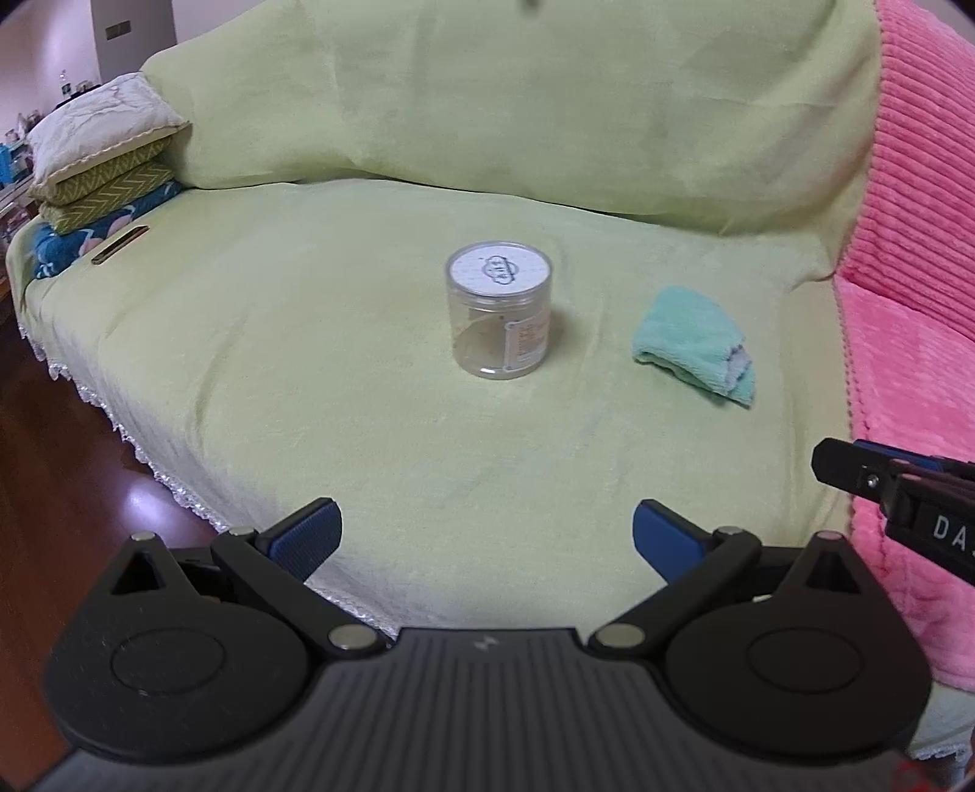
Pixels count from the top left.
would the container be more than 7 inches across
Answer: no
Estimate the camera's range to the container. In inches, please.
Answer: 13.4 inches
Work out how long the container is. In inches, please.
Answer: 4.8 inches
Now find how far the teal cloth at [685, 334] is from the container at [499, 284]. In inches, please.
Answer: 7.1 inches
